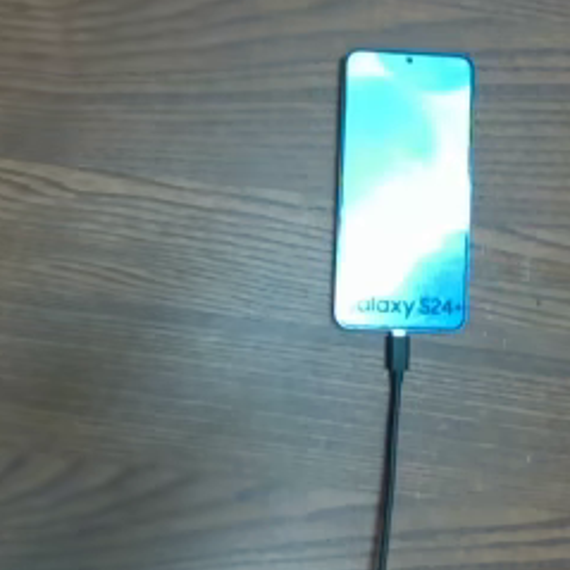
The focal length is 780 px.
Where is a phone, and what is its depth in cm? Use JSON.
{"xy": [409, 89], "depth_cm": 43.7}
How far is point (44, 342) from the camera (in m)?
0.433
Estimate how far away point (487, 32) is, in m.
0.449
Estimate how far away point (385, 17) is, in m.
0.445
